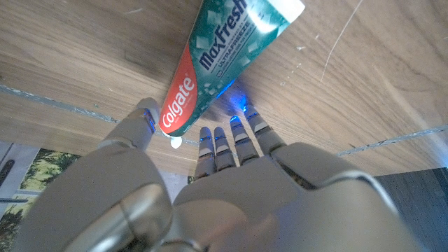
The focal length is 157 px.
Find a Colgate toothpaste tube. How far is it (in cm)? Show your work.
Pixel: (209, 59)
Endpoints: (193, 28), (239, 73)
Span in the image = sqrt((239 - 193)**2 + (73 - 28)**2) = 64 px
Actual span ~ 4.6 cm
Depth = focal length * actual span / span in the image = 157 * 4.6 / 64 = 11.3 cm
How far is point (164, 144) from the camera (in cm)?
31.0
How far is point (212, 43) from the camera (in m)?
0.110
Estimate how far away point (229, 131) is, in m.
0.251
